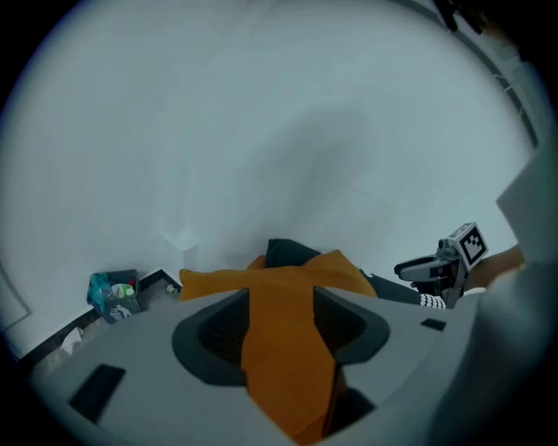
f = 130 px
1. Of pixel (166,191) and pixel (384,259), which one is farther from the camera?
pixel (166,191)
2. Compute the depth of pixel (171,139) in camera coordinates. No need to be exact.
51 cm
3. In this picture, how far from the camera is pixel (238,214)? No need to be exact.
55 cm
4. Checking: how far is pixel (221,252) from my camera right now? No need to be exact.
62 cm
5. Pixel (384,259) from pixel (238,214), distance? No need to be exact.
65 cm
